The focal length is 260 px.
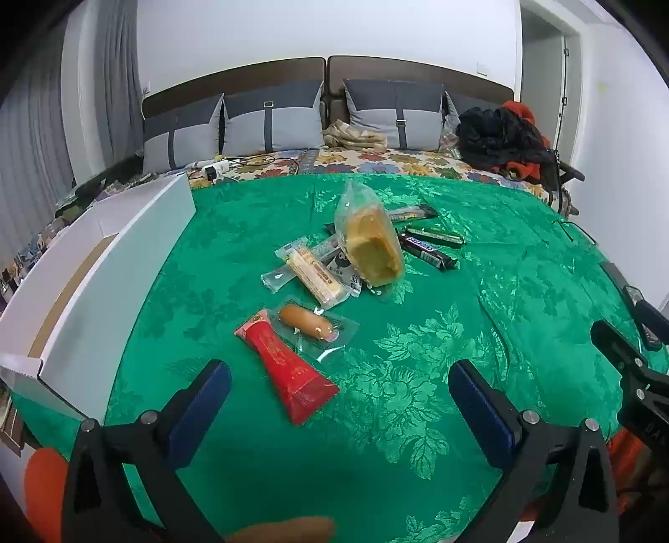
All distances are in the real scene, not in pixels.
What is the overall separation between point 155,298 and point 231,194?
0.360 meters

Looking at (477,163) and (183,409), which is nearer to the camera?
(183,409)

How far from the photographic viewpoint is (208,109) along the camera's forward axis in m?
1.093

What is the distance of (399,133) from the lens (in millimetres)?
1178

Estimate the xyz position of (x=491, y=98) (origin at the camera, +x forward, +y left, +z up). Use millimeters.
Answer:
(1118, -1002, 1232)

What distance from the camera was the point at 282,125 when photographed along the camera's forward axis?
1121mm

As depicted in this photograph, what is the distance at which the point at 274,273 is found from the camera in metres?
0.314

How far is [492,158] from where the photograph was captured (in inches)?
39.67

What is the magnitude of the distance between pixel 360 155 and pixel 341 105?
44.8cm

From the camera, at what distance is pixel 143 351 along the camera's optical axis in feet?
0.773

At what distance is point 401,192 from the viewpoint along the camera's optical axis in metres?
0.551

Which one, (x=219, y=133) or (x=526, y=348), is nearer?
(x=526, y=348)

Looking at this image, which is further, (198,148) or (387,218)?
(198,148)

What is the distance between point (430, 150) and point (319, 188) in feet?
3.347

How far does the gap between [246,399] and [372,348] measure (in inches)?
5.09

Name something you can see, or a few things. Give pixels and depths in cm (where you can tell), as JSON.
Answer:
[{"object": "white box", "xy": [105, 301]}, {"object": "red packet", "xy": [289, 368], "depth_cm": 19.8}, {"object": "bagged yellow cake", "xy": [372, 247], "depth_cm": 26.1}, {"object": "wafer bar", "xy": [312, 274], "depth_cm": 29.6}, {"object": "green bar", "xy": [435, 236], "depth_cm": 37.9}, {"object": "green cloth", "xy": [418, 418], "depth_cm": 19.2}]

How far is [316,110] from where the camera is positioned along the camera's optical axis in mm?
1155

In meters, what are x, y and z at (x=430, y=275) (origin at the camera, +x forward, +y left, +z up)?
(0.330, -0.124, 0.015)
